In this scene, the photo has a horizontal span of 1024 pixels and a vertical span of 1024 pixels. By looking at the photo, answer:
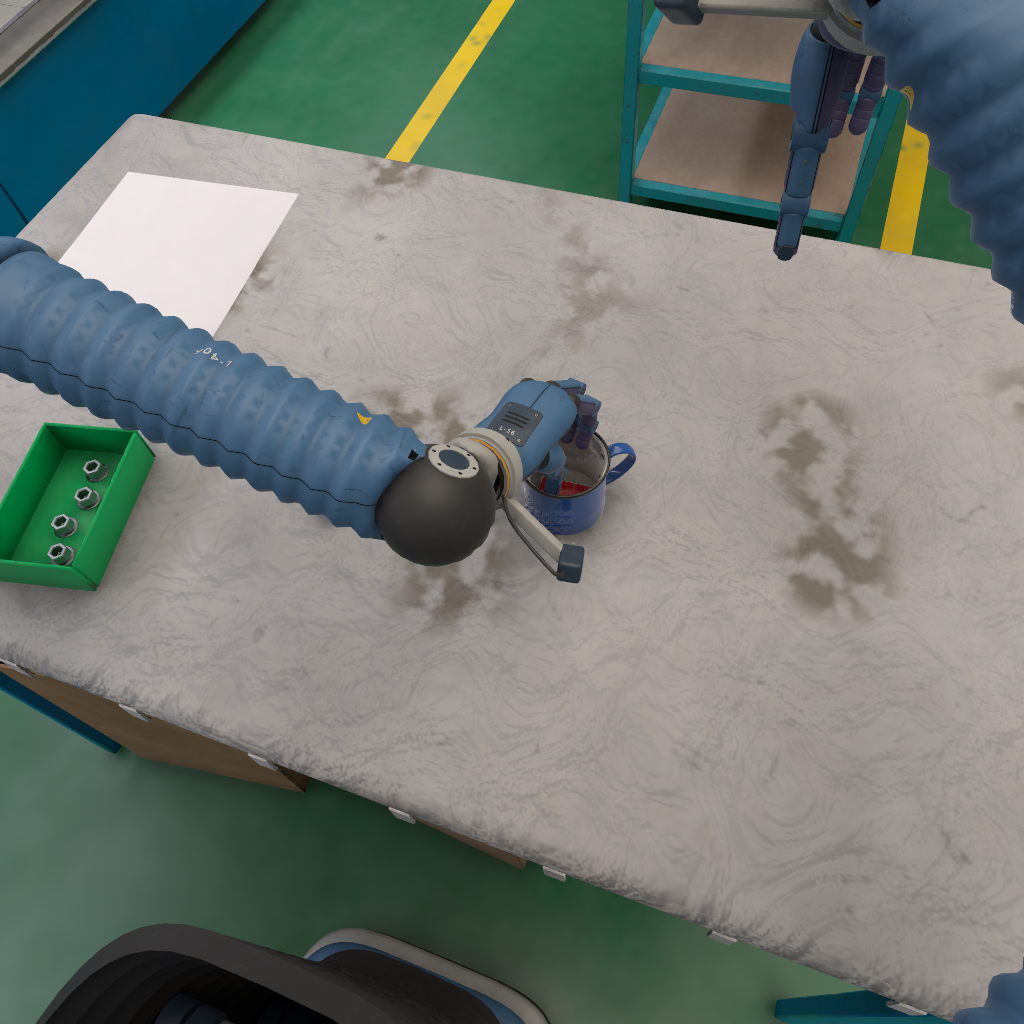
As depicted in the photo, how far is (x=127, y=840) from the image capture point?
1541mm

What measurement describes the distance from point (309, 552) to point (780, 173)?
6.328ft

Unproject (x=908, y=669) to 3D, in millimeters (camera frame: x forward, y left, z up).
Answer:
(748, -356, -142)

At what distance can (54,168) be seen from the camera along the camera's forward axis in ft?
7.714

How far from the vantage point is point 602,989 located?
4.490ft

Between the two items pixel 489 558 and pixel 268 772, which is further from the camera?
pixel 268 772

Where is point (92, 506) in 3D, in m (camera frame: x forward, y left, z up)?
(0.891, 0.449, 0.006)

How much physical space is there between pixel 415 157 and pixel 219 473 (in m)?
1.936

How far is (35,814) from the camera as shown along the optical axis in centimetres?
157.7

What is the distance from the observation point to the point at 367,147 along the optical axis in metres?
2.585

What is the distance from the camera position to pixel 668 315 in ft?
3.250

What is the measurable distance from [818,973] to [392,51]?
291.8 cm

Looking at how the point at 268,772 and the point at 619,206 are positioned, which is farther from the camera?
the point at 268,772

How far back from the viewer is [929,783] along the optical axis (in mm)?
697

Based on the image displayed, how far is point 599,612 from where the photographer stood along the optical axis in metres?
0.797

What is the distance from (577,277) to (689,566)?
41.8 cm

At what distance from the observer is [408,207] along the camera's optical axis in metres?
1.123

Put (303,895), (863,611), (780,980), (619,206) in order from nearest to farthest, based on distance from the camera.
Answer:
(863,611), (619,206), (780,980), (303,895)

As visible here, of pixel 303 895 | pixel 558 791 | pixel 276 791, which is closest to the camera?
pixel 558 791

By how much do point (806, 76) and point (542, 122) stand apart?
7.635ft

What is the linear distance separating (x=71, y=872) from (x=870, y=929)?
1430mm

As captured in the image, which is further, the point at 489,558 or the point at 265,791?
the point at 265,791

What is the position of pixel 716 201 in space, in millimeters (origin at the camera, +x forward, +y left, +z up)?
(2213, -544, 826)
